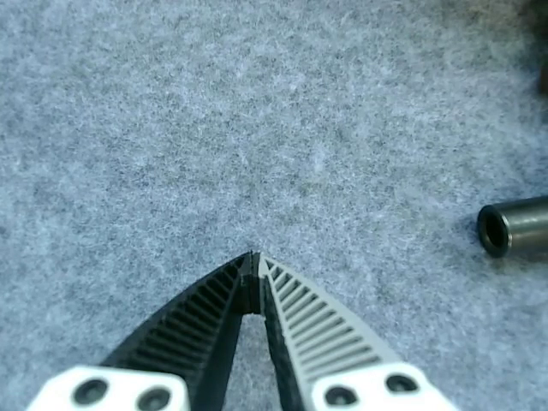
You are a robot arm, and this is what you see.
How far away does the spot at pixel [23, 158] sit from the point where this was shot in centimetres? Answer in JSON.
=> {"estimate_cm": 13.4}
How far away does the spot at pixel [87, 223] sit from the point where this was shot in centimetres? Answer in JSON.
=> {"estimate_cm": 14.4}
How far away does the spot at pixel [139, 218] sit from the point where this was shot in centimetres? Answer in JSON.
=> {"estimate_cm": 13.8}
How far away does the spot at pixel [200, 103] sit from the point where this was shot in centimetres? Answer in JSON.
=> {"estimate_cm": 13.6}
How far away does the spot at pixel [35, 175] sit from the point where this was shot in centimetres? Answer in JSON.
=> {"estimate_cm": 13.4}
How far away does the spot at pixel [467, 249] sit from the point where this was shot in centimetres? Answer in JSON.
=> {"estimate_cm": 13.4}
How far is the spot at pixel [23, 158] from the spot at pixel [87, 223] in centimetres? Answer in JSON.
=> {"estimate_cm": 3.0}
